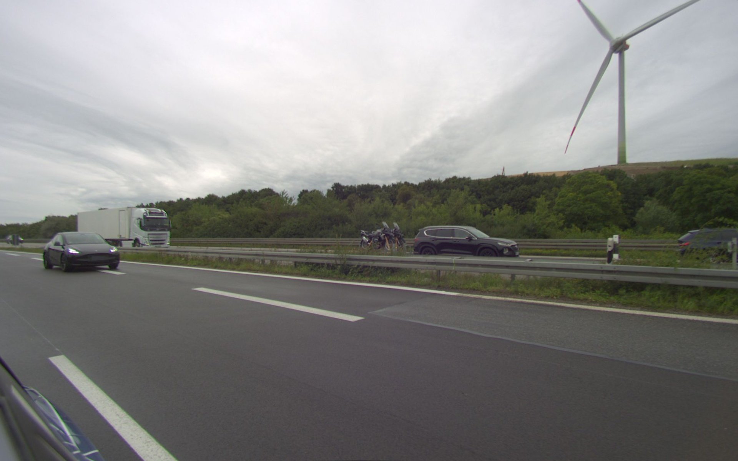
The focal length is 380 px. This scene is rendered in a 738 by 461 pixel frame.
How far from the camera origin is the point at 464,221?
28141 millimetres

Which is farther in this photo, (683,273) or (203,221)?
(203,221)

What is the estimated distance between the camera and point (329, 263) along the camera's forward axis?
12.5 m

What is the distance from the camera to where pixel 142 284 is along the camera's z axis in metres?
11.8

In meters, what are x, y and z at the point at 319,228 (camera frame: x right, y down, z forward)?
(-4.35, -0.06, 37.84)

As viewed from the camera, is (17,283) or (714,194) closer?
(17,283)

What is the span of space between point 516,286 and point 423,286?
87.6 inches

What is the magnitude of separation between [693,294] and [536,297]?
8.44ft

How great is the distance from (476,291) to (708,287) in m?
4.10

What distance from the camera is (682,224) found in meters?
53.9

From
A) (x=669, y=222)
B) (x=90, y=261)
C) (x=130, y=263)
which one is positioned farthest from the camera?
(x=669, y=222)

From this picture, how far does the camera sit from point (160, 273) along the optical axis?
49.3 feet

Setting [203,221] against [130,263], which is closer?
[130,263]

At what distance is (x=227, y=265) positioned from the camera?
16197 mm

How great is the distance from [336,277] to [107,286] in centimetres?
666

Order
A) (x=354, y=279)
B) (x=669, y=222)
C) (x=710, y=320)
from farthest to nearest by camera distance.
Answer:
(x=669, y=222) > (x=354, y=279) > (x=710, y=320)

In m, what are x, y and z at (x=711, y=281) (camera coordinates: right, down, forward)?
(6.00, 0.87, 6.60)

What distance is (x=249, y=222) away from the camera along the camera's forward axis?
45.4m

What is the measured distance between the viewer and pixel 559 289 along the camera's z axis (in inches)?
316

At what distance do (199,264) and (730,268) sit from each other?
1734 cm

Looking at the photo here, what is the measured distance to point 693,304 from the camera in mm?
6581

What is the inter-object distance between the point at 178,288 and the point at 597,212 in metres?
57.8

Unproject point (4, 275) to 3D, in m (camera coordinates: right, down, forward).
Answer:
(-14.53, 1.83, 15.54)
